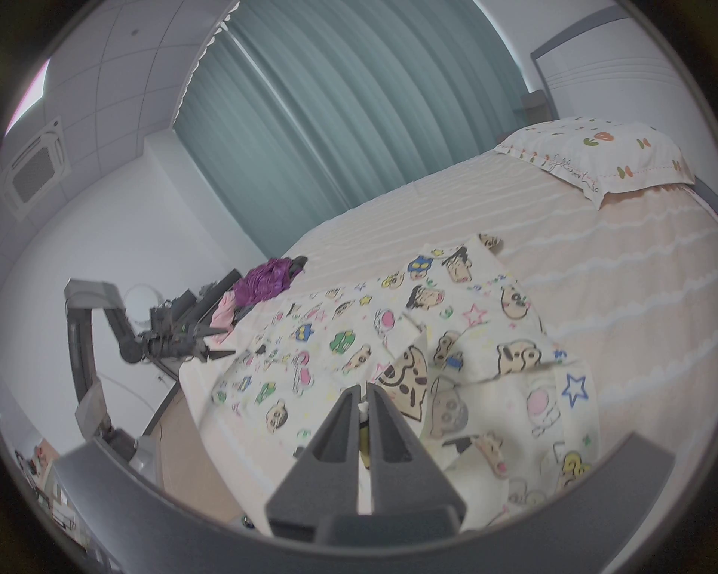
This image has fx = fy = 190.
When you look at this photo, can you tell me which of the two, point (228, 252) or point (421, 258), is positioned farther away from the camera that took it?

point (228, 252)

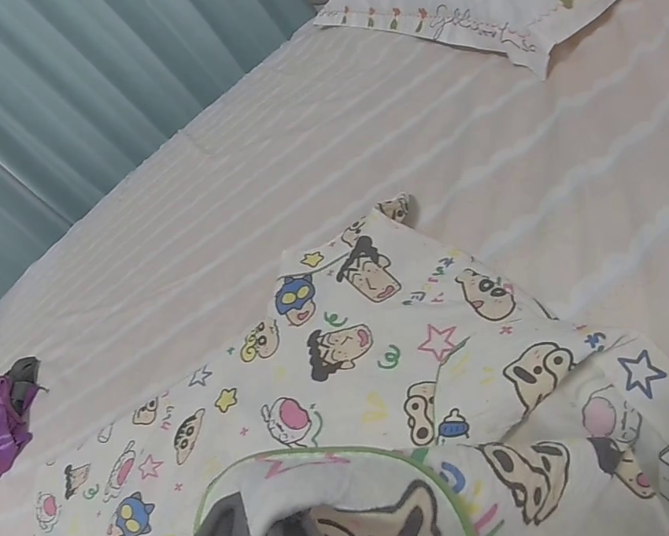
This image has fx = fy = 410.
When you look at this photo, can you tell me which of the two, point (211, 94) or point (547, 180), is positioned farther away from the camera that took it?

point (211, 94)

